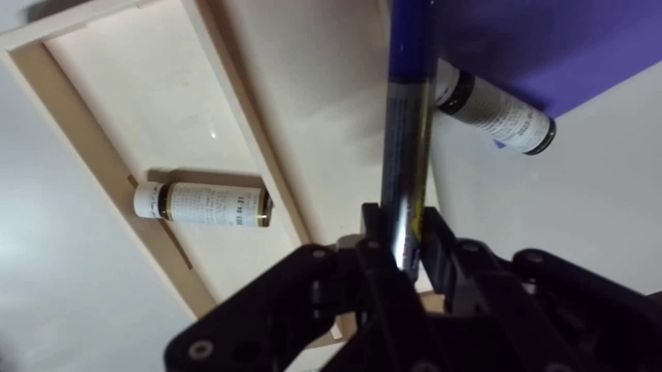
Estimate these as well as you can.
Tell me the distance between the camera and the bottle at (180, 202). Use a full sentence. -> Measured from the camera, the bottle at (180, 202) is 0.221 m away.
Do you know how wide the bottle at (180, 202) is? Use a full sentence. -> To grasp the bottle at (180, 202), the gripper must open about 0.023 m.
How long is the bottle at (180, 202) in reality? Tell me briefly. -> Physically, the bottle at (180, 202) is about 0.079 m in length.
